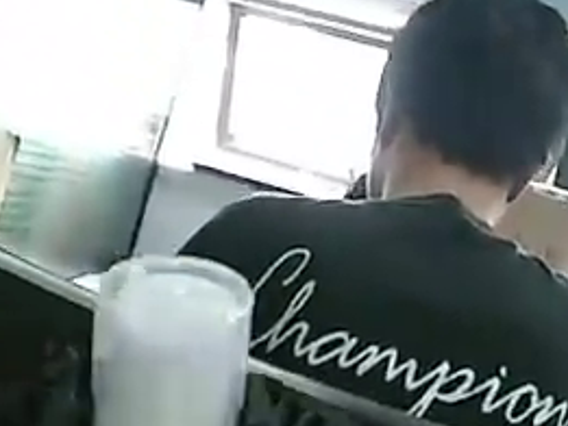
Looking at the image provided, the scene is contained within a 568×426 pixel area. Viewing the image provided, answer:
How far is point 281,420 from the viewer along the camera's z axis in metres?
0.120

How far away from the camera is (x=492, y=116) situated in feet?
2.865

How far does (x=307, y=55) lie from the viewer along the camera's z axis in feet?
7.166

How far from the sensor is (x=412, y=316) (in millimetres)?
801

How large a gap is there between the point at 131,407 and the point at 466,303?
706 millimetres

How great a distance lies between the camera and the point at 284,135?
7.220 feet

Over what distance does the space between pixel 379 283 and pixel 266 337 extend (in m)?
0.103

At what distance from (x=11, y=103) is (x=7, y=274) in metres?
0.966

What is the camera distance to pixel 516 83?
2.854ft

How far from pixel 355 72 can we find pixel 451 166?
1297mm

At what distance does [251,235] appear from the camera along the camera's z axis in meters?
0.847

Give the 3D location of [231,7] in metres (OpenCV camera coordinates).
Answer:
(-0.118, -0.461, 2.208)

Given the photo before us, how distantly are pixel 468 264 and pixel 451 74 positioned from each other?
171mm

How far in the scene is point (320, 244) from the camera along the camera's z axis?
83.0 centimetres

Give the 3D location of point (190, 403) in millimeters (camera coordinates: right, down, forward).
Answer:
(-12, 25, 127)

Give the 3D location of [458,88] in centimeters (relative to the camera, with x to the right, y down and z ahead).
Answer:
(15.2, -10.9, 87.9)

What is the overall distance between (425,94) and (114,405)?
78.9 cm

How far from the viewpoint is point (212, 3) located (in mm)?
2213
